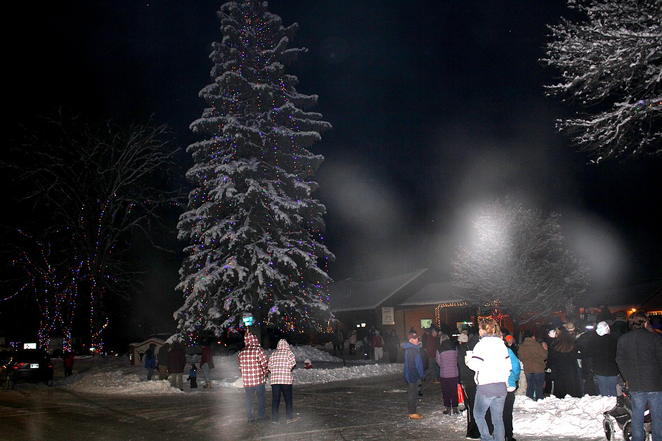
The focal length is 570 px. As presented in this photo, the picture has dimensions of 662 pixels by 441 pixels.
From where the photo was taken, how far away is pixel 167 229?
3697 cm

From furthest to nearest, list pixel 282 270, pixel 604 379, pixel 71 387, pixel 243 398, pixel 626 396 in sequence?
pixel 282 270 > pixel 71 387 > pixel 243 398 > pixel 604 379 > pixel 626 396

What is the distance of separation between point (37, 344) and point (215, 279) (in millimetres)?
23728

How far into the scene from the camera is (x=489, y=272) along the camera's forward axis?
40.8m

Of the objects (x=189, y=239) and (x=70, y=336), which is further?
(x=70, y=336)

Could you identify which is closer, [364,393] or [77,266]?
[364,393]

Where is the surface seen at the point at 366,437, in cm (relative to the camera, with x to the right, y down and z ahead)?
(63, 381, 994)

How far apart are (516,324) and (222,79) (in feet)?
92.1

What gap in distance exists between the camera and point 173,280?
43.4 meters

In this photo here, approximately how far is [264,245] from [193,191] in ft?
15.0

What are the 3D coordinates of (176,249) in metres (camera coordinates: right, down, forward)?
(-11.54, 2.17, 42.19)

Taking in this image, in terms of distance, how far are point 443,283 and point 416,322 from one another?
184 inches

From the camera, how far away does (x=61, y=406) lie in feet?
52.7

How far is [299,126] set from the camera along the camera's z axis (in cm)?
3002

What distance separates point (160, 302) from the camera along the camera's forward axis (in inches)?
1973

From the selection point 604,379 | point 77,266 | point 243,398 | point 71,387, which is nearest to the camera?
point 604,379

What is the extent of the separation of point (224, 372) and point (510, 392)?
19039mm

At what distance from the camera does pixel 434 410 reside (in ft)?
42.1

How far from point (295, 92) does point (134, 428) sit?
2153 centimetres

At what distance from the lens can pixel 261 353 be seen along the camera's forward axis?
39.2ft

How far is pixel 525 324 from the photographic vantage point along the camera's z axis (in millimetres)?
42688

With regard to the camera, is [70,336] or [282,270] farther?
[70,336]

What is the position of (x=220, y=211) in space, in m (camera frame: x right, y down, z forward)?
(-5.38, -0.45, 27.55)
